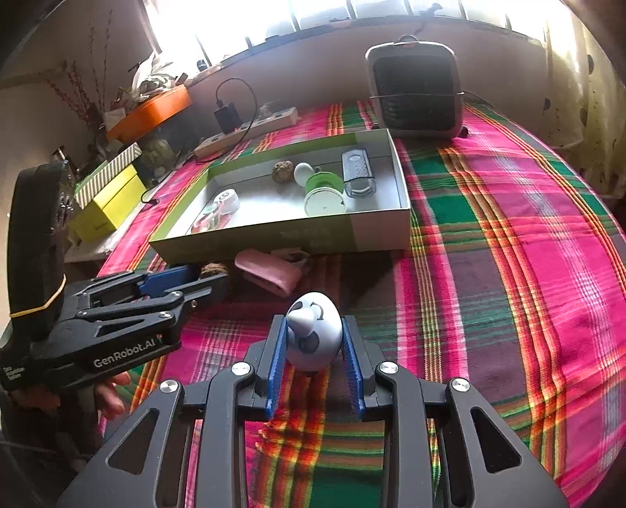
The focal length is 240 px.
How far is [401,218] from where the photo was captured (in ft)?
0.448

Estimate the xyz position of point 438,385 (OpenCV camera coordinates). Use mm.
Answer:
(45, 44, 69)

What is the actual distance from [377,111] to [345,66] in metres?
0.324

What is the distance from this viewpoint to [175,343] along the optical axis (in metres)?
0.098

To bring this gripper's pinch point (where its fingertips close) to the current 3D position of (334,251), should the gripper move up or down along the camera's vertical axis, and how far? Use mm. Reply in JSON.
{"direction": "up", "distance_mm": 44}

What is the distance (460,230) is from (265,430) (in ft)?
0.613

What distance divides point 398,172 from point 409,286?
10.0cm

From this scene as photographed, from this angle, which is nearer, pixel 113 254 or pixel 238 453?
pixel 238 453

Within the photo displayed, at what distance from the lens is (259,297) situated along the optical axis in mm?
170

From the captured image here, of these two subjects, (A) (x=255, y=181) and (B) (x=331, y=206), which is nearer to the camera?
(B) (x=331, y=206)

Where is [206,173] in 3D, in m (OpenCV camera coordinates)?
(-0.142, -0.121, 0.290)

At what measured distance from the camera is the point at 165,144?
0.511 metres

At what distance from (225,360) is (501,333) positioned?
0.173 m

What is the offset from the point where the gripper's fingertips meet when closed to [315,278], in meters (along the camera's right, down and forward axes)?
(0.002, -0.025, 0.038)

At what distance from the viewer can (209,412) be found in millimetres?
56

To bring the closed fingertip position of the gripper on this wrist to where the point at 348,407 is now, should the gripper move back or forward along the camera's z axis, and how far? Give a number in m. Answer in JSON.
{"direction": "back", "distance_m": 0.023}

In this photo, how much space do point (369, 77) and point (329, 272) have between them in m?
0.255

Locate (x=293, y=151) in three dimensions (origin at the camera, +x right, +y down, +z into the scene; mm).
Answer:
(-20, -130, 261)

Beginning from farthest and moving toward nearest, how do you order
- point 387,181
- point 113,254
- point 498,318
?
point 113,254, point 387,181, point 498,318

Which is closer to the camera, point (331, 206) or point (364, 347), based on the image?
point (364, 347)

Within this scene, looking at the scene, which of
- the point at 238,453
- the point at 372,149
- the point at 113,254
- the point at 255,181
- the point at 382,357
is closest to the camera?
the point at 238,453

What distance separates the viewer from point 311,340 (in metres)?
0.111

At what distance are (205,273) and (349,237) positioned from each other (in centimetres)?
11.3

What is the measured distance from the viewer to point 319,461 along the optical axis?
0.089 m

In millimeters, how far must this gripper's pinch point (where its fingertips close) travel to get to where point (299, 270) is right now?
43

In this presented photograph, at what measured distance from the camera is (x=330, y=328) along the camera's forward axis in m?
0.111

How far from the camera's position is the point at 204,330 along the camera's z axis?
0.540 feet
